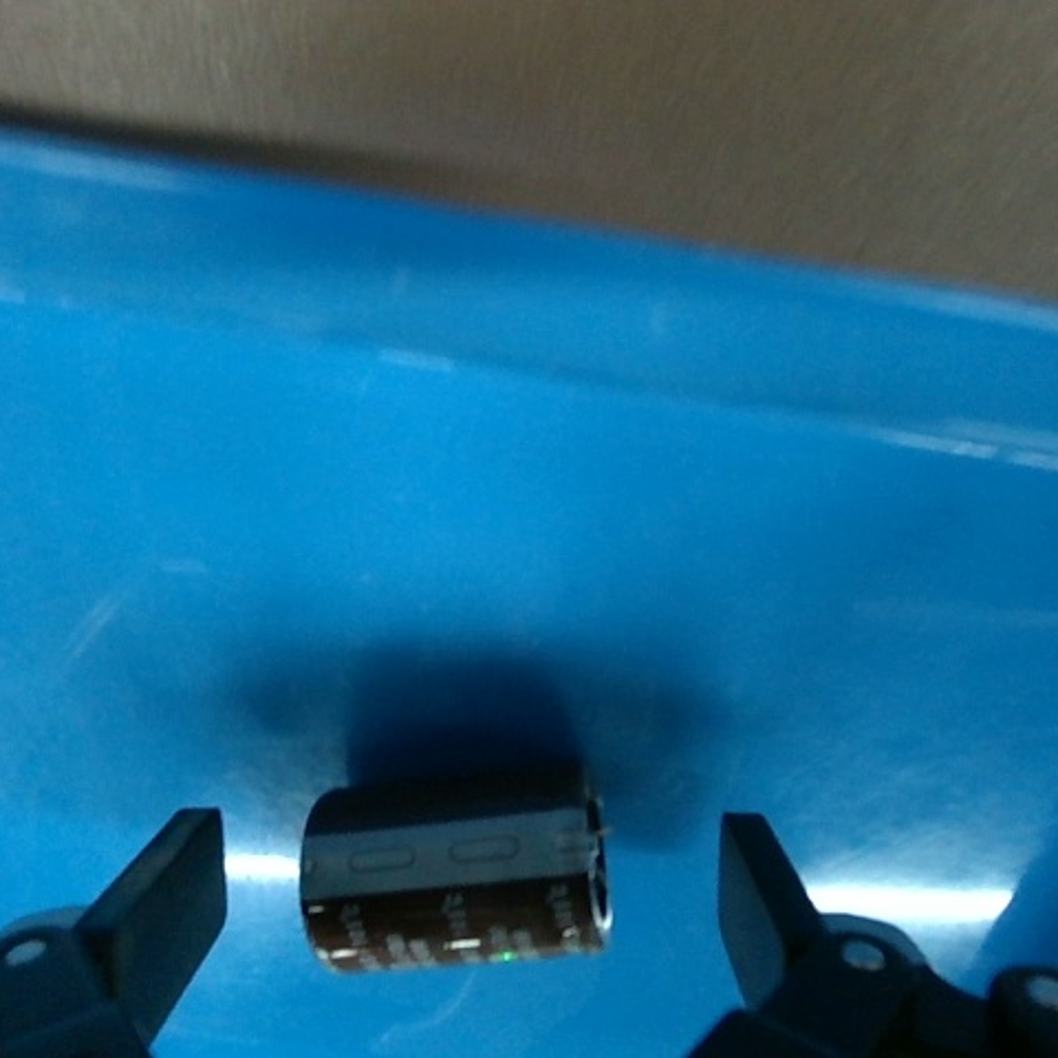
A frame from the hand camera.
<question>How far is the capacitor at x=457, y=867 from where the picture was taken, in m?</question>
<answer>0.13 m</answer>
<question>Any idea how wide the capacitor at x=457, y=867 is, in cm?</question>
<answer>3 cm</answer>
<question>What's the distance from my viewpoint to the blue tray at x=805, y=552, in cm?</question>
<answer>13 cm</answer>
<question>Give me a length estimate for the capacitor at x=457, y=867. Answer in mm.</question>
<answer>49 mm</answer>
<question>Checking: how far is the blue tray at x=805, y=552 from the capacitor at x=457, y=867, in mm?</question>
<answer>73 mm</answer>
